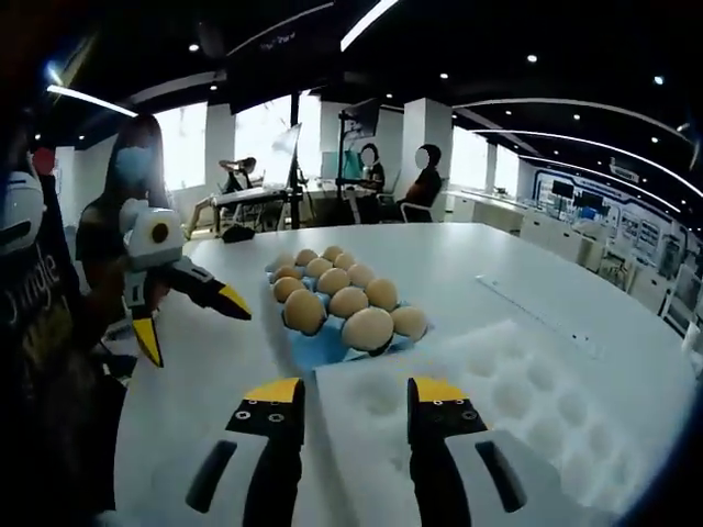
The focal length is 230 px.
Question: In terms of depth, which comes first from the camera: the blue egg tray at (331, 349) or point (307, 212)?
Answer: The blue egg tray at (331, 349).

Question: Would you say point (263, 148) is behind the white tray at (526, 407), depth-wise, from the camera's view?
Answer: Yes.

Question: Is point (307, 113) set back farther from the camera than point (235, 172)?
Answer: Yes.

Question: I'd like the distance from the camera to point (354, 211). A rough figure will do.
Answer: 2.3 metres.

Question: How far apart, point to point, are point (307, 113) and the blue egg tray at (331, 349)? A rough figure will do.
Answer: 5.1 metres.

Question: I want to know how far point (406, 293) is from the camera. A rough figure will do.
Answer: 0.4 metres.

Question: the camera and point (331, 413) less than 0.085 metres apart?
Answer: No.

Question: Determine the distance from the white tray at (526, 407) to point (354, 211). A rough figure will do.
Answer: 2.3 metres.

